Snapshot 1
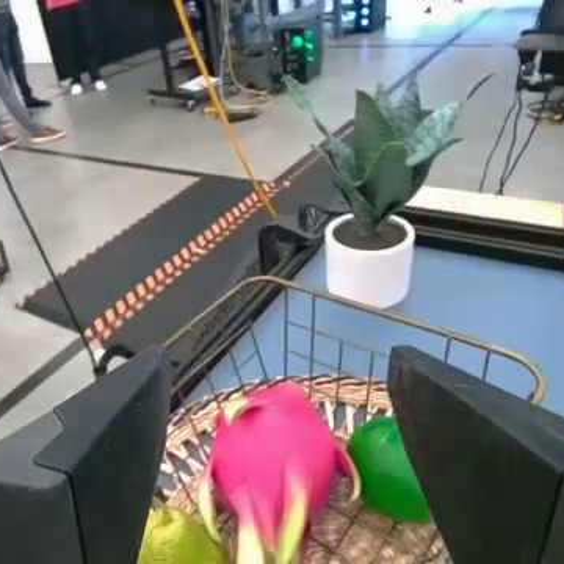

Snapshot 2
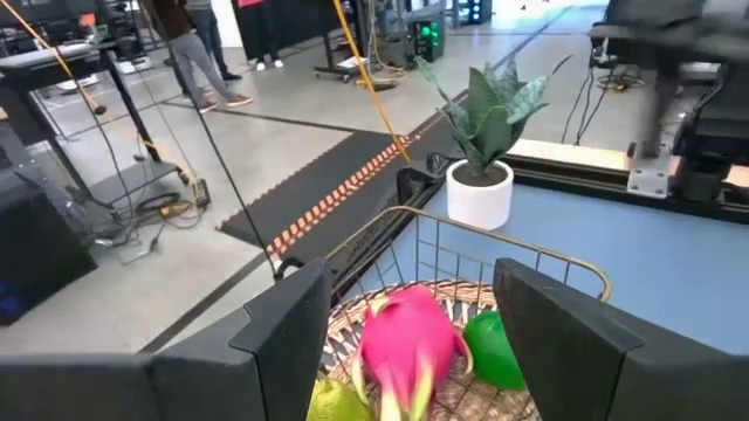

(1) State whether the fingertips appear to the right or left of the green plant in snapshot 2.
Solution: left
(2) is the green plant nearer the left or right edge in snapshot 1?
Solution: right
